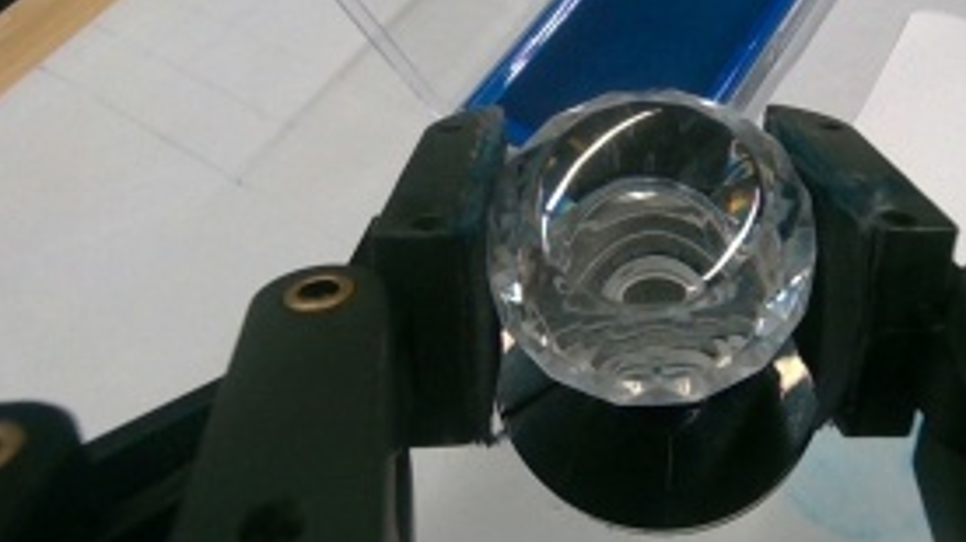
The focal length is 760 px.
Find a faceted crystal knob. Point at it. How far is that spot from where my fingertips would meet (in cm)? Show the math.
Where the fingertips would meet: pixel (629, 188), depth ≈ 10.8 cm
Faceted crystal knob: pixel (652, 236), depth ≈ 10.0 cm
Ahead = object depth - fingertip depth = 10.0 - 10.8 = -0.8 cm
Right of the fingertips ≈ 0.3 cm
Down from the fingertips ≈ 0.7 cm
Distance = sqrt(ahead^2 + right^2 + down^2) = sqrt((-0.8)^2 + 0.3^2 + 0.7^2) = 1.1 cm
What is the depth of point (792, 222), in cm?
9.7
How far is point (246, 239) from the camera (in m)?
0.28
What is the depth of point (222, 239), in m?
0.28
